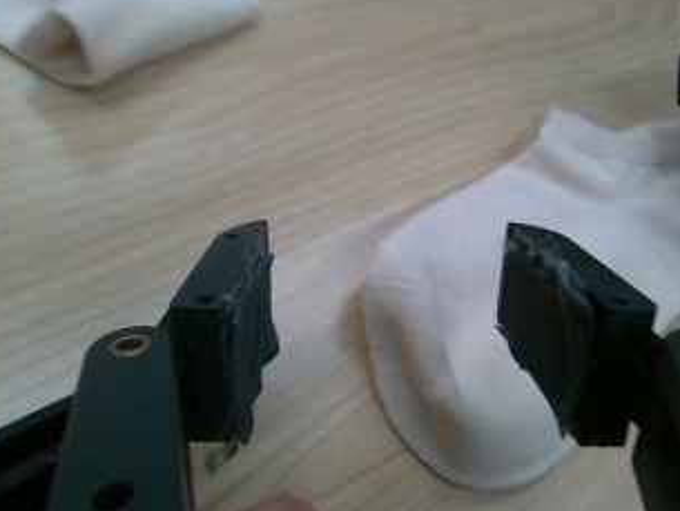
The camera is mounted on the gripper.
1. Depth check: which is nearer the camera, the surface at (540,244) or the surface at (658,63)?
the surface at (540,244)
2. Taking 69 millimetres as the threshold, is the surface at (382,195) beyond it from the camera?
yes
3. How far does the surface at (210,97) lie from the point of view of this shot?
approx. 166 millimetres
4. distance from camera to the surface at (39,99)?
approx. 146 millimetres
